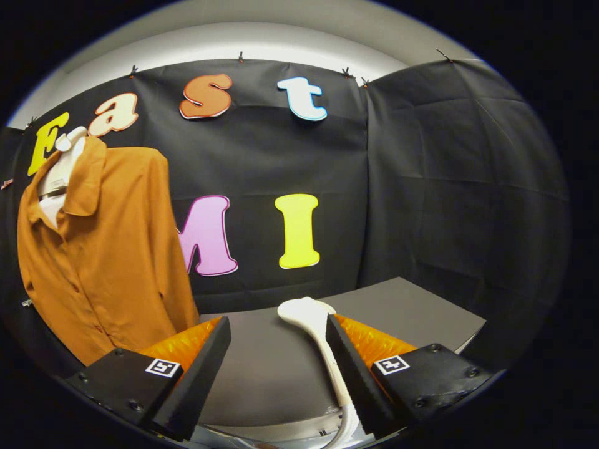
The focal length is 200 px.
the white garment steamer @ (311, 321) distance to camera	0.295 metres.
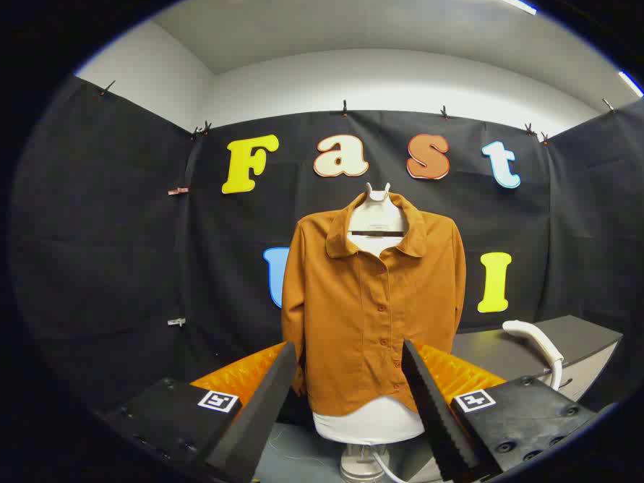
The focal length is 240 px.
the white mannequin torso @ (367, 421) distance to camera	0.369 metres.
